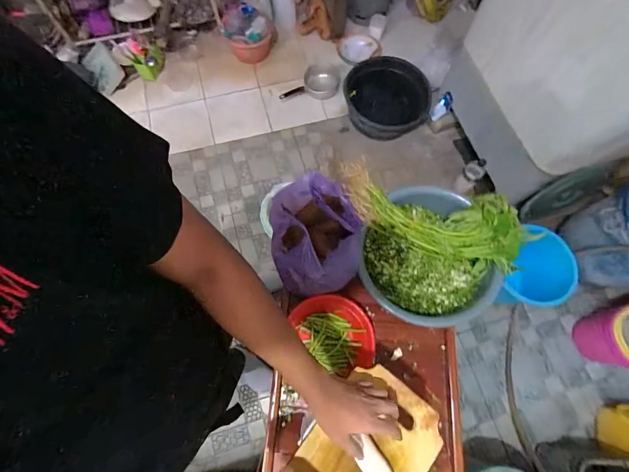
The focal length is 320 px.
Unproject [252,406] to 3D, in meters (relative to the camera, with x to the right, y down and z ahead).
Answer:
(-0.243, 0.665, 1.235)

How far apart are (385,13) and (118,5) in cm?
141.5

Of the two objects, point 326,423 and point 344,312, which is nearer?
point 326,423

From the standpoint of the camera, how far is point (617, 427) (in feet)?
3.752

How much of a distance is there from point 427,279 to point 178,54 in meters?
1.802

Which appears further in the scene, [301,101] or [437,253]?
[301,101]

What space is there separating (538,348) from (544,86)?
1.036 m

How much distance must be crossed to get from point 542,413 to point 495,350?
262mm

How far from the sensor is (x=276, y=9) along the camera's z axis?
1778 millimetres

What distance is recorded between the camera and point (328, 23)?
5.822ft

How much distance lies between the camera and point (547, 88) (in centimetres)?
108.2

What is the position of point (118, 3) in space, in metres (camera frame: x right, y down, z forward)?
(-1.018, -1.208, 1.644)

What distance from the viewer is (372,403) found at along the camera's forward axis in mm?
459

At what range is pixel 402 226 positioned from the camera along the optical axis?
2.300 ft

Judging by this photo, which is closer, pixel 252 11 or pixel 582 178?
pixel 582 178

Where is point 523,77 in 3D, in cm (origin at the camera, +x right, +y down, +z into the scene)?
(77.3, -58.8, 117.6)

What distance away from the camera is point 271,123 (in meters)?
1.661

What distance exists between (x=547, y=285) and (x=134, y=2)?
2327 millimetres

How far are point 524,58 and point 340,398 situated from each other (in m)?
1.352

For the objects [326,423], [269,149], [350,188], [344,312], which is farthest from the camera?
[269,149]

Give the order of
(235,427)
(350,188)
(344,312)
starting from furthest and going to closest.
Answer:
1. (235,427)
2. (344,312)
3. (350,188)

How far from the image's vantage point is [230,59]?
5.531 ft

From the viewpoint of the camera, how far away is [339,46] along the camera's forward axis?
1738 millimetres
